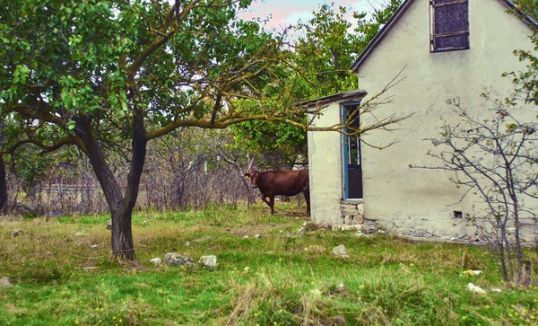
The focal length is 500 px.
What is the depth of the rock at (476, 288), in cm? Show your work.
Edge pixels: (467, 284), (485, 293)
Real size ≈ 23.8 cm
Apparent size = √((485 − 467)² + (293 − 284)²) = 20 px
Depth = focal length × real size / apparent size = 500 × 23.8 / 20 = 595.0 cm
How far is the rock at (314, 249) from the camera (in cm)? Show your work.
Edge pixels: (303, 248), (325, 248)
Real size ≈ 39.9 cm
Apparent size = 325 − 303 = 22 px
Depth = focal length × real size / apparent size = 500 × 39.9 / 22 = 906.8 cm
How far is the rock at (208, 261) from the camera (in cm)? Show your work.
Edge pixels: (199, 261), (217, 261)
Real size ≈ 28.4 cm
Apparent size = 217 − 199 = 18 px
Depth = focal length × real size / apparent size = 500 × 28.4 / 18 = 788.9 cm
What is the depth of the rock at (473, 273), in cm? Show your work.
Edge pixels: (462, 272), (482, 273)
Real size ≈ 28.6 cm
Apparent size = √((482 − 462)² + (273 − 272)²) = 20 px
Depth = focal length × real size / apparent size = 500 × 28.6 / 20 = 715.0 cm
